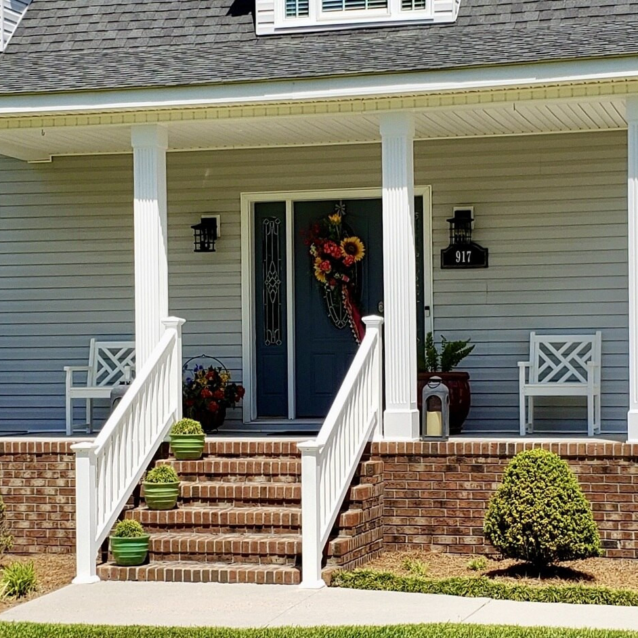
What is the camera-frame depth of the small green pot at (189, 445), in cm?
1009.4
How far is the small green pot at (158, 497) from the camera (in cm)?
962.5
